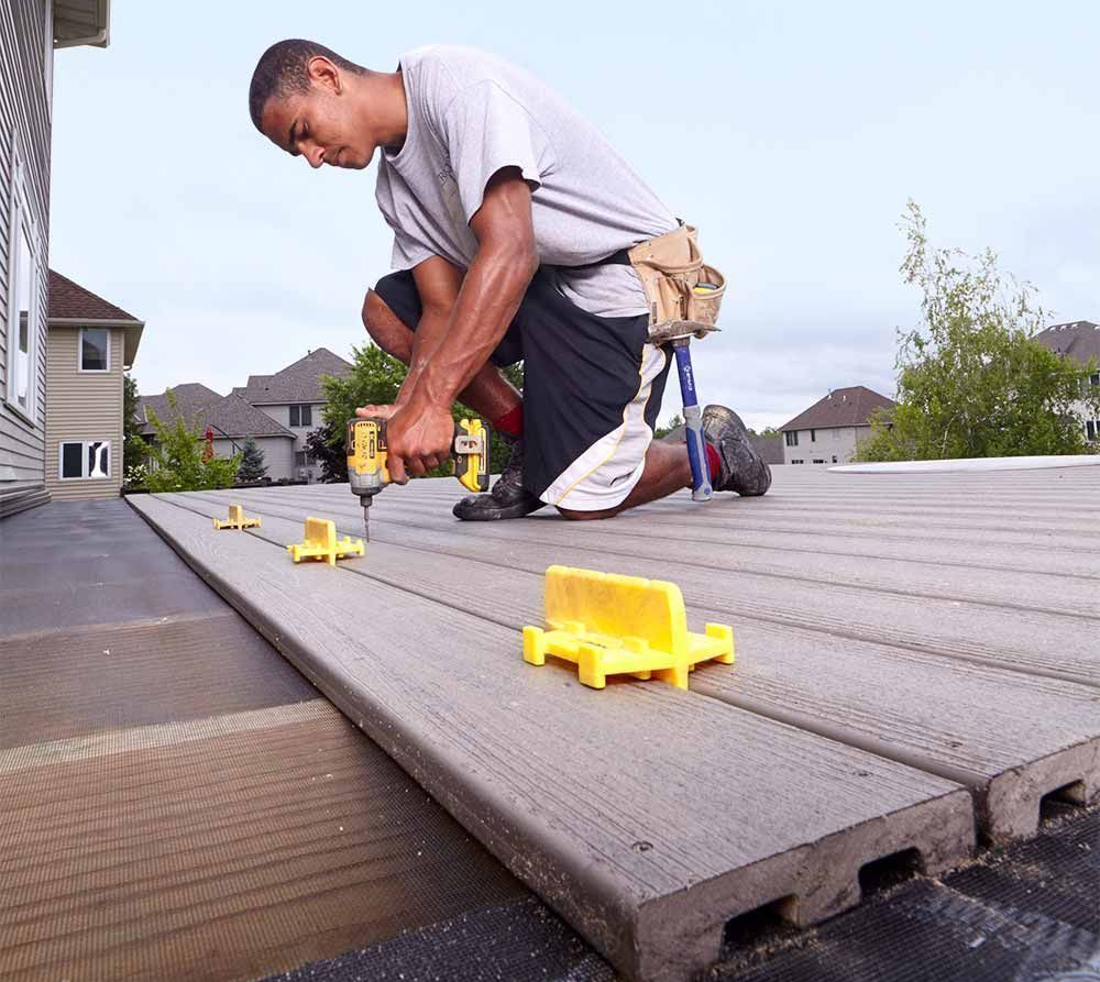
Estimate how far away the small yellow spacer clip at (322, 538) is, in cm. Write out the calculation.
Edges: (289, 546), (365, 550)
True span ≈ 17.1 cm
Apparent span = sqrt((365 - 289)^2 + (550 - 546)^2) = 76 px
Focal length ≈ 730 px
Distance = focal length * true span / apparent span = 730 * 17.1 / 76 = 164.3 cm
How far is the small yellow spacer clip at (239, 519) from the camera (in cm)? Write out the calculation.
Edges: (213, 521), (260, 521)
True span ≈ 17.2 cm
Apparent span = 260 - 213 = 47 px
Distance = focal length * true span / apparent span = 730 * 17.2 / 47 = 267.1 cm
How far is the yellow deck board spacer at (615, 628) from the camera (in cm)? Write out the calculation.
Edges: (523, 628), (734, 661)
True span ≈ 20.8 cm
Apparent span = sqrt((734 - 523)^2 + (661 - 628)^2) = 214 px
Distance = focal length * true span / apparent span = 730 * 20.8 / 214 = 71.0 cm
